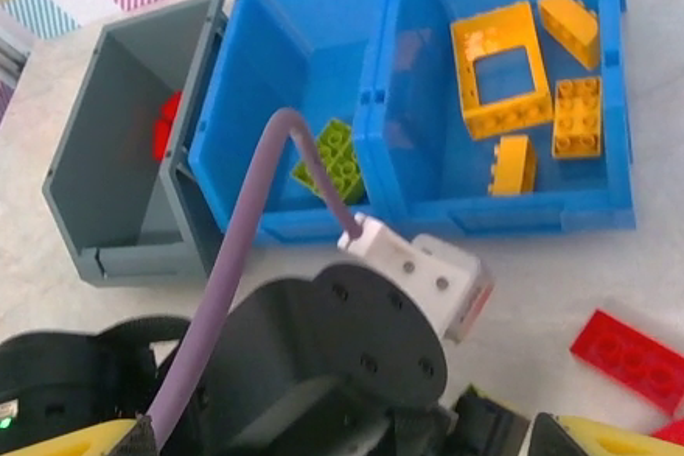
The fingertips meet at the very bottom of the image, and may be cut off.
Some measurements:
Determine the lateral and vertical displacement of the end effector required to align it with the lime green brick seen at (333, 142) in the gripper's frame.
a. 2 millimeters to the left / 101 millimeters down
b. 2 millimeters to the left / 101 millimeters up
a
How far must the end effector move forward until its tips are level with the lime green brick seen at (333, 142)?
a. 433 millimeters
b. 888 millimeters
a
